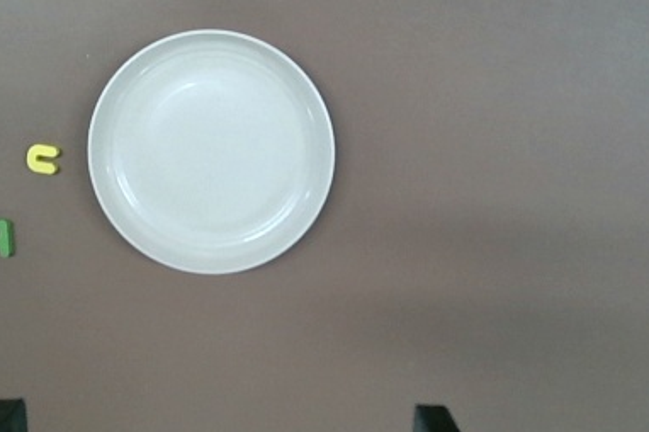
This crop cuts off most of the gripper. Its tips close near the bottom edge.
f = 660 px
The axial distance from the jaws to the plate seen at x=209, y=138 is 0.39 m.
The alignment correction needed for the plate seen at x=209, y=138 in the tool frame is 0.03 m to the left and 0.05 m up.
